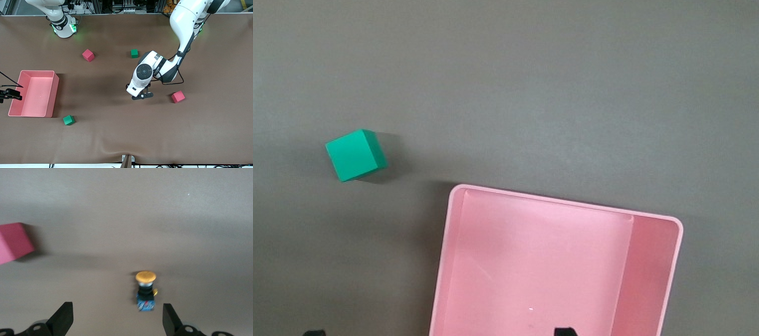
* **distance, fingertips to the bin @ (648, 283) (inches):** 13.8
